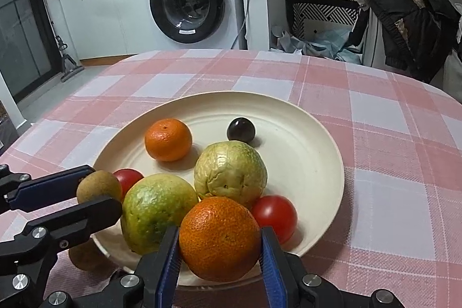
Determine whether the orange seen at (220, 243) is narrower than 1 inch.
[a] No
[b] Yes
a
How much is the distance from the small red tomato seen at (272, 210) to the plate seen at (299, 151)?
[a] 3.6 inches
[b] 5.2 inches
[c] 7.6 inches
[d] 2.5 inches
a
